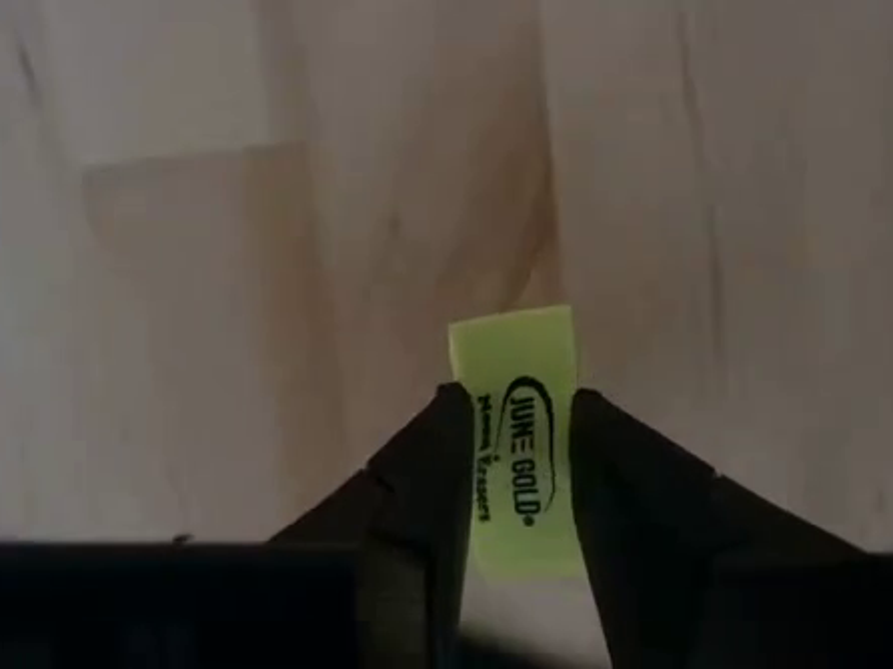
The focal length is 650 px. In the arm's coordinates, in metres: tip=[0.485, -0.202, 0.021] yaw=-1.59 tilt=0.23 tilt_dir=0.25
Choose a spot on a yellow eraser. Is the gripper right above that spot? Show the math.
Yellow eraser: at (517, 439)
Spot straight below the gripper: (530, 427)
Error right in the image ~ -0.003 m
Error up in the image ~ -0.002 m
Image right, in the arm's axes = (cos(yaw), sin(yaw)) = (cos(-1.59), sin(-1.59)) = (-0.019, -1.000)
Image up, in the arm's axes = (-sin(yaw), cos(yaw)) = (1.000, -0.019)
Move = error right * image right + error up * image up = -0.003 * (-0.019, -1.000) + (-0.002) * (1.000, -0.019) = (-0.002, 0.003) m
Target = tip + move = (0.485, -0.202) + (-0.002, 0.003) = (0.483, -0.199) m
Distance to move = sqrt((-0.002)**2 + 0.003**2) = 0.004 m
Lined up (within 0.02 m)? 0.004 < 0.02, so yes
